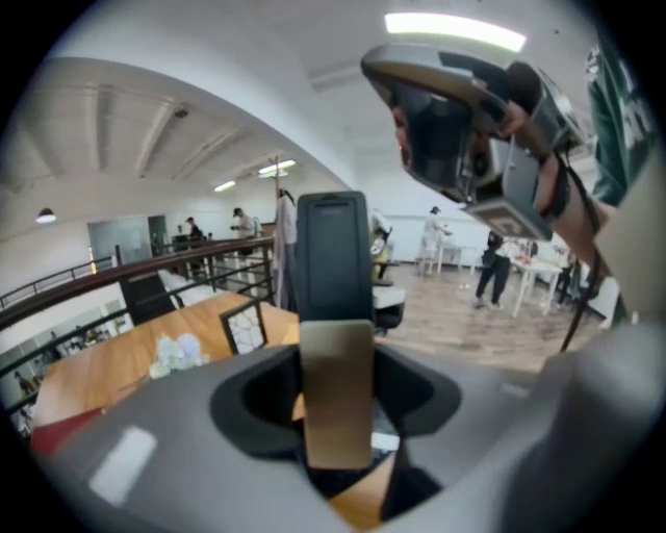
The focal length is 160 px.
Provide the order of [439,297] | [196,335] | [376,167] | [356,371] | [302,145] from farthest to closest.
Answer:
1. [376,167]
2. [439,297]
3. [302,145]
4. [196,335]
5. [356,371]

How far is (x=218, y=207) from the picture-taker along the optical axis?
16.783 ft

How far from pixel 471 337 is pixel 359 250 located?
1924 millimetres

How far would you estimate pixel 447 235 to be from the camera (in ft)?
10.468

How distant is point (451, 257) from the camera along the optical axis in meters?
3.506

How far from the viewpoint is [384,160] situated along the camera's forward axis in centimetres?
384.5

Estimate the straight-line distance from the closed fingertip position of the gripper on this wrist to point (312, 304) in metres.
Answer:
0.039

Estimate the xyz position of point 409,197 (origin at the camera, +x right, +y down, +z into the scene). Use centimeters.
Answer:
(204.3, -191.6, 387.7)

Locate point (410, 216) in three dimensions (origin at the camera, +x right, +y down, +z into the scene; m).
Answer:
(2.071, -1.399, 3.964)

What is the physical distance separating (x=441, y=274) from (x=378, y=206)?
8.061 feet

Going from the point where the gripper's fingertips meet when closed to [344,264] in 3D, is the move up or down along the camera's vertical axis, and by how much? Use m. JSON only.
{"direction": "up", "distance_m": 0.055}

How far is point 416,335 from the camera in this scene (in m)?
1.379

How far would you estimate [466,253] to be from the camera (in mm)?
3404

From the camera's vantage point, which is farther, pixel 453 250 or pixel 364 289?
pixel 453 250

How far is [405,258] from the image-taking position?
415.4 centimetres

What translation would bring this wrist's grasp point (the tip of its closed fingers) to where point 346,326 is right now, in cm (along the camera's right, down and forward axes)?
(-0.1, -1.7, -1.8)

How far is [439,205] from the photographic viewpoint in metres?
3.644

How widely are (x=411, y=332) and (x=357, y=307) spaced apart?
5.471 feet

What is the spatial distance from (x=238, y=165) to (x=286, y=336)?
574.5 centimetres

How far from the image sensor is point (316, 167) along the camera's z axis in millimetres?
2334

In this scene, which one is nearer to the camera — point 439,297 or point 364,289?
point 364,289

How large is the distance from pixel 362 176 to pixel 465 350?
456.6 centimetres

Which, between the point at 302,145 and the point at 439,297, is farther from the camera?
the point at 439,297

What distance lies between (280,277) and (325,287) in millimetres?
1218

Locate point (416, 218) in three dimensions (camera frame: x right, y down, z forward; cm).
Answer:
(223.3, -133.6, 391.5)

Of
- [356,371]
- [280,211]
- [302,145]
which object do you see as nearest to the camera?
[356,371]

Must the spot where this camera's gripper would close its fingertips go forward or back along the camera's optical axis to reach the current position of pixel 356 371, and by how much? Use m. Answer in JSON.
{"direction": "back", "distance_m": 0.019}
